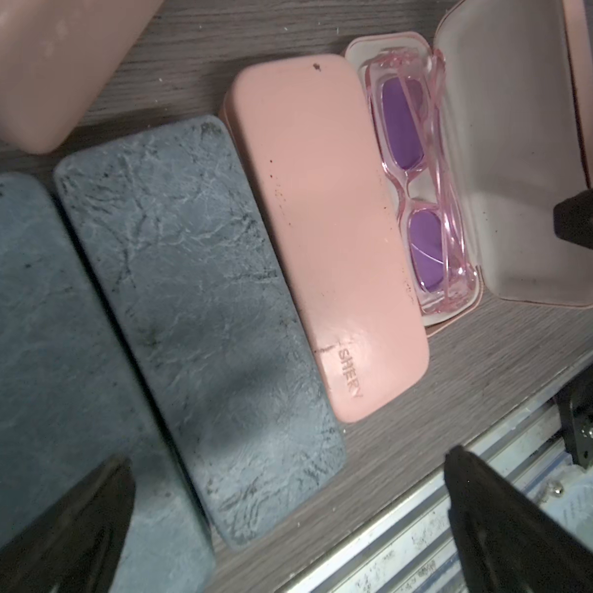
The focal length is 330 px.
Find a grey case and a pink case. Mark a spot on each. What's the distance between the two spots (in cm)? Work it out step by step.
Grey case: pixel (155, 196), depth: about 12.0 cm
Pink case: pixel (294, 114), depth: about 14.4 cm
Difference in the image plane: about 6.4 cm
Depth difference = 14.4 - 12.0 = 2.4 cm
Total distance = sqrt(difference in the image plane^2 + depth difference^2) = sqrt(6.4^2 + 2.4^2) = 6.8 cm
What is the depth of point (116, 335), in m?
0.116
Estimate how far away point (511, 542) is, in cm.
6.9
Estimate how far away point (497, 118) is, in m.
0.186
